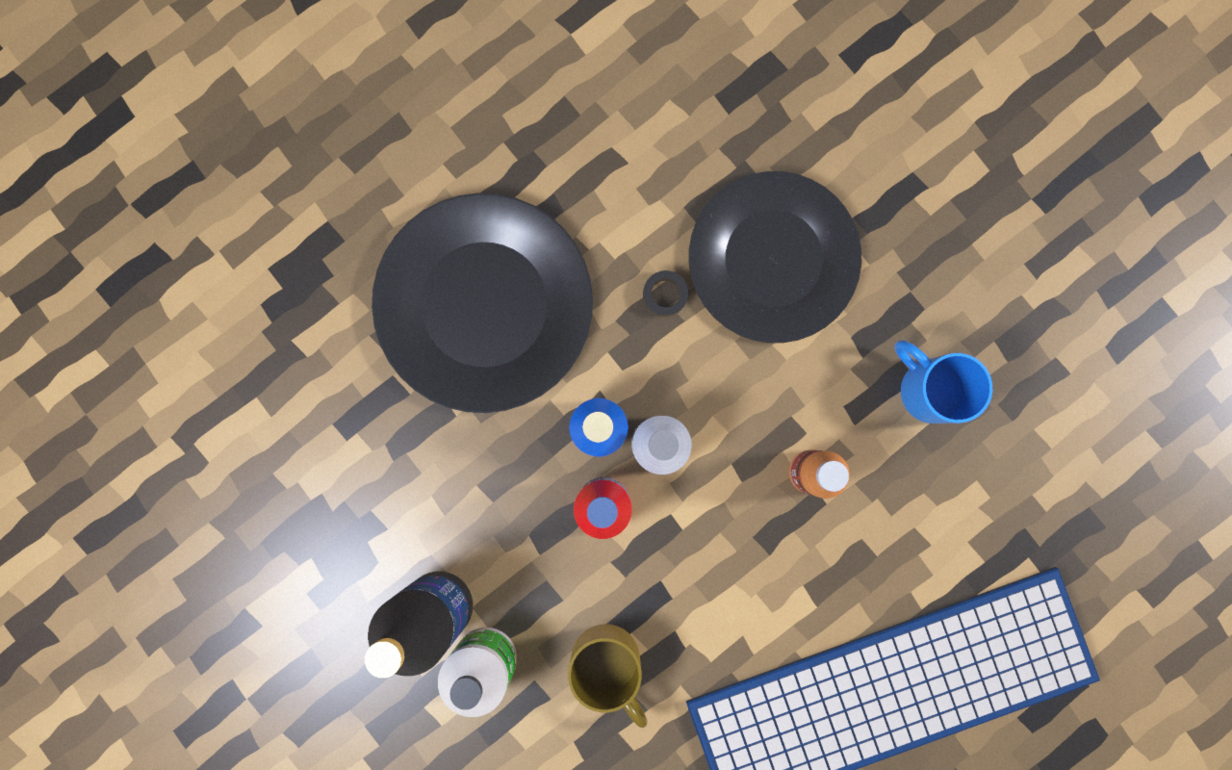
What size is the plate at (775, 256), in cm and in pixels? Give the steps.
Real size: about 19.0 cm
Endpoints: (775, 171), (775, 342)
Size in the image = 342 - 171 = 171 px
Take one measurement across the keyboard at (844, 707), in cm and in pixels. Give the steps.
Real size: about 43.1 cm
Endpoints: (707, 758), (1078, 623)
Size in the image = sqrt((1078 - 707)^2 + (758 - 623)^2) = 395 px
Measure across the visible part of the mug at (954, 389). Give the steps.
Real size: about 9.2 cm
Endpoints: (903, 378), (990, 398)
Size in the image = sqrt((990 - 903)^2 + (398 - 378)^2) = 89 px
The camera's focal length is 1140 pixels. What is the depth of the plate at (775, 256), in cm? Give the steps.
Depth = focal length * real size / size in the image = 1140 * 19.0 / 171 = 126.7 cm
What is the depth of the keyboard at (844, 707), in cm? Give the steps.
Depth = focal length * real size / size in the image = 1140 * 43.1 / 395 = 124.4 cm
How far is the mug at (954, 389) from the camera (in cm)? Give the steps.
Depth = focal length * real size / size in the image = 1140 * 9.2 / 89 = 117.8 cm
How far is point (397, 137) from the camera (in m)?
1.278
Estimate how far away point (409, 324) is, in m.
1.260
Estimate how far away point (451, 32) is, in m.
1.284
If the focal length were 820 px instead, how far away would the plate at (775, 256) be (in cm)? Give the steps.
Depth = focal length * real size / size in the image = 820 * 19.0 / 171 = 91.1 cm
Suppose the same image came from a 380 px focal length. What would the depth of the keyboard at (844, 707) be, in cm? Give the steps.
Depth = focal length * real size / size in the image = 380 * 43.1 / 395 = 41.5 cm
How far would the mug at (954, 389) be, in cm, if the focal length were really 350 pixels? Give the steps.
Depth = focal length * real size / size in the image = 350 * 9.2 / 89 = 36.2 cm
